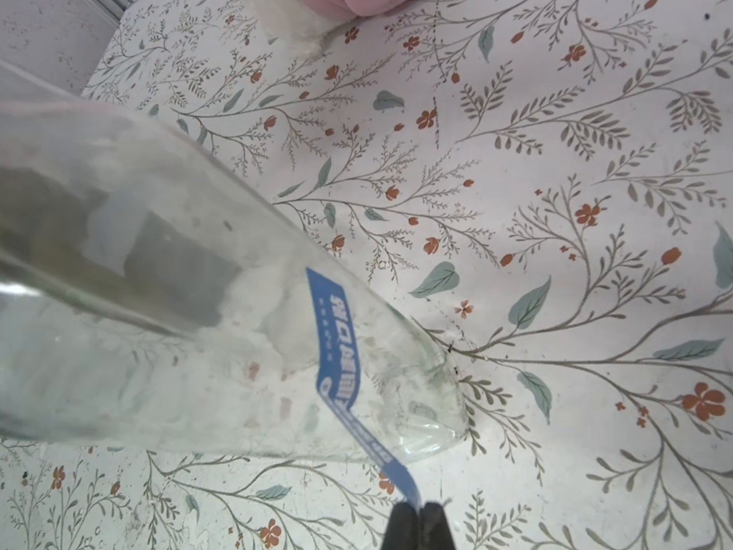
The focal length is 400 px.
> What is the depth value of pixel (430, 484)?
Roughly 21.4 cm.
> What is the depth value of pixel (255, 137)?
Roughly 41.7 cm.
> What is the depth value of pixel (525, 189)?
Roughly 24.7 cm.
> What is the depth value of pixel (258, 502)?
Roughly 26.8 cm.
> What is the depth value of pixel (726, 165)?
Roughly 19.2 cm.
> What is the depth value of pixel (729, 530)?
Roughly 14.3 cm.
